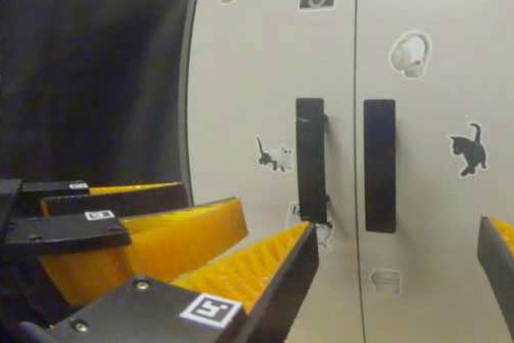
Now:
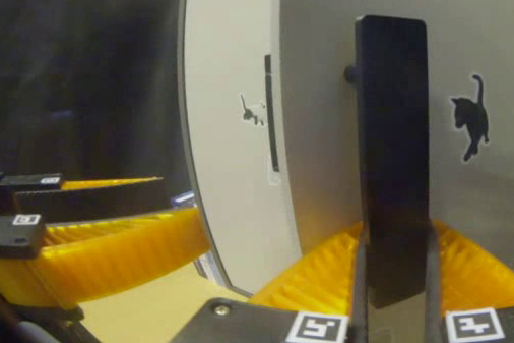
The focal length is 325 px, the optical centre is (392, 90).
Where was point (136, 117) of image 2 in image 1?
[116, 143]
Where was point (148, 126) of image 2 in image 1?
[129, 154]
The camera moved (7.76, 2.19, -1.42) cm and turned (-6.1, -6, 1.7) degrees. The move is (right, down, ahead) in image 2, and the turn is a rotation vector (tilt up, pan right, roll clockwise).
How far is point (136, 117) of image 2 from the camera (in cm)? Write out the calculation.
Same point in image 1: (116, 143)
Lens distortion: too large to triangulate
Depth: about 70.8 cm
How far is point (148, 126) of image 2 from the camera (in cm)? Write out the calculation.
Same point in image 1: (129, 154)
Lens distortion: too large to triangulate
Depth: about 73.0 cm
